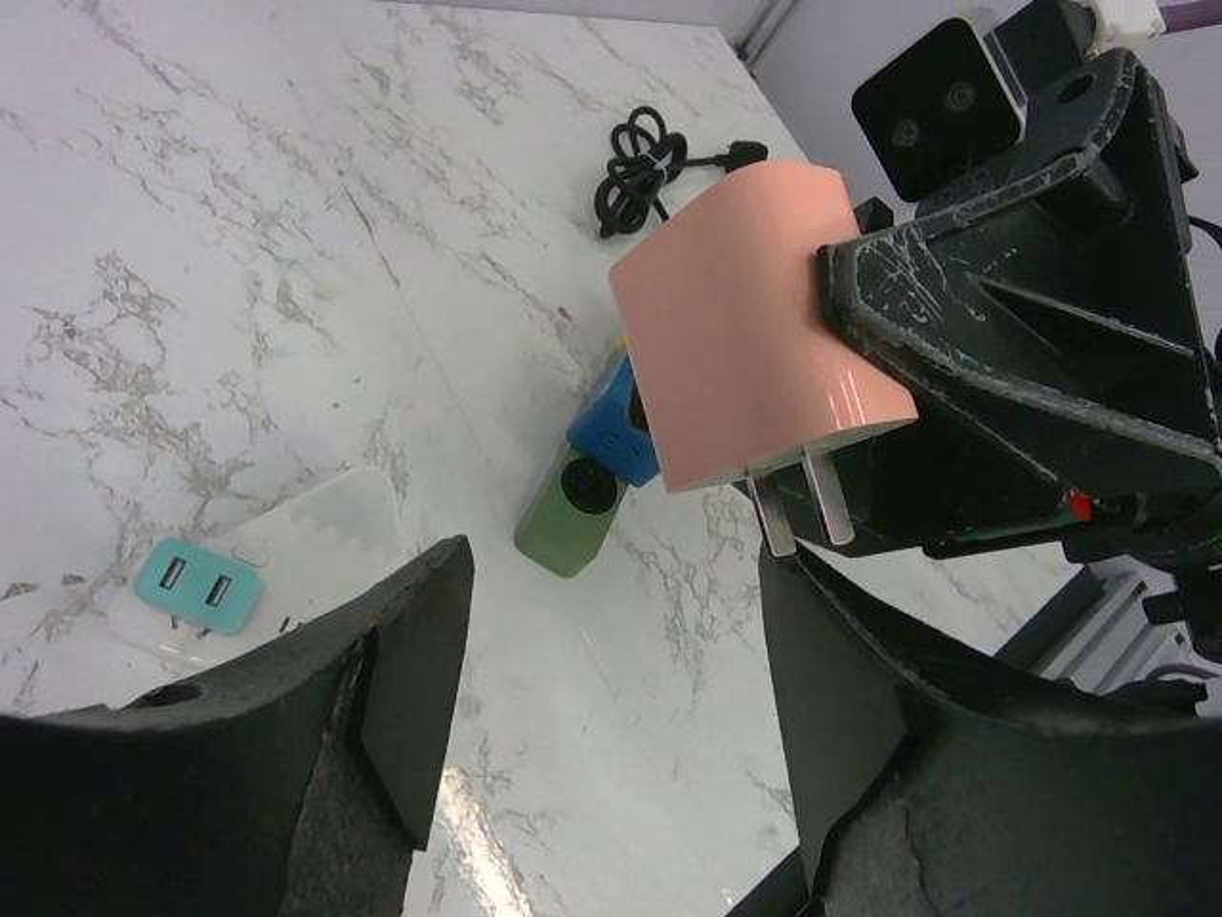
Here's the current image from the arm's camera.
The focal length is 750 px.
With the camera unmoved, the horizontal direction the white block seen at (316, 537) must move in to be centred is right.
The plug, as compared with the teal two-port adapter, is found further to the right in the image.
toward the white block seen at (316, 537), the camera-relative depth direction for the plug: farther
